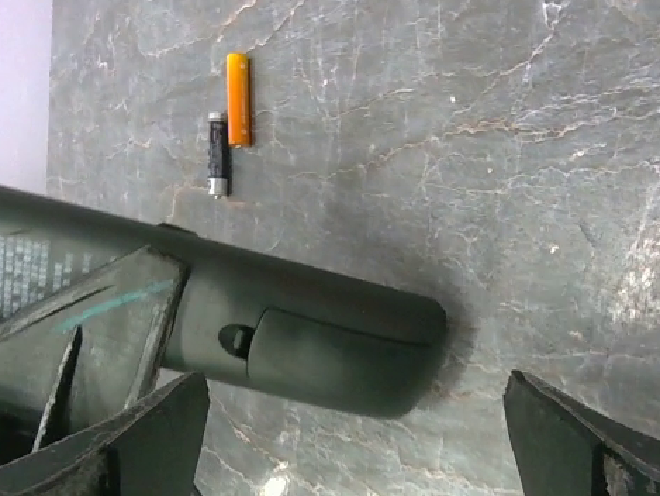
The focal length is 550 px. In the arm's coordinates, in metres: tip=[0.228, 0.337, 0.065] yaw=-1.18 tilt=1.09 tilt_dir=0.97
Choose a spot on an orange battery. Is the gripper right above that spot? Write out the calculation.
Orange battery: pixel (238, 64)
Going straight down, the gripper lands at: (470, 366)
Gap right in the picture ≈ -0.124 m
Gap up in the picture ≈ 0.135 m
Picture right, in the arm's axes = (cos(yaw), sin(yaw)) = (cos(-1.18), sin(-1.18)) = (0.381, -0.925)
Picture up, in the arm's axes = (-sin(yaw), cos(yaw)) = (0.925, 0.381)
Move = gap right × picture right + gap up × picture up = -0.124 × (0.381, -0.925) + 0.135 × (0.925, 0.381) = (0.078, 0.166) m
Target = tip + move = (0.228, 0.337) + (0.078, 0.166) = (0.306, 0.503) m
Distance to move = √(0.078² + 0.166²) = 0.183 m
Lined up (within 0.02 m)? 0.183 ≥ 0.02, so no
